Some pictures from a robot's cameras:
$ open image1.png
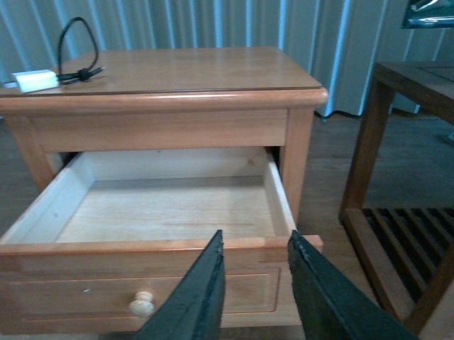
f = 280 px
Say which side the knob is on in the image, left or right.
left
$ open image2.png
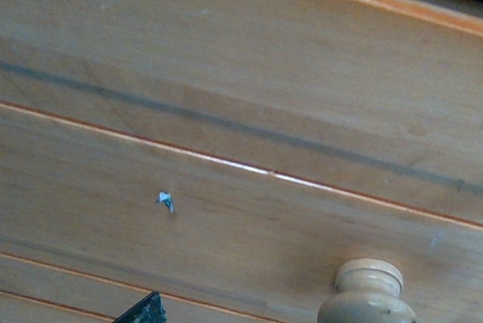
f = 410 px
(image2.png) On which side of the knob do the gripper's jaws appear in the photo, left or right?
left
